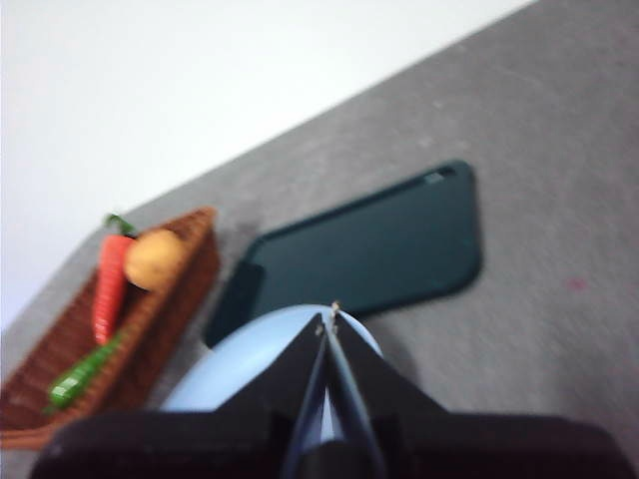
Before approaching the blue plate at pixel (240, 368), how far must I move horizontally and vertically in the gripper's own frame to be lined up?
2.8 in left / 6.2 in down
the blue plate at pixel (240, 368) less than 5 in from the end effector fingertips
no
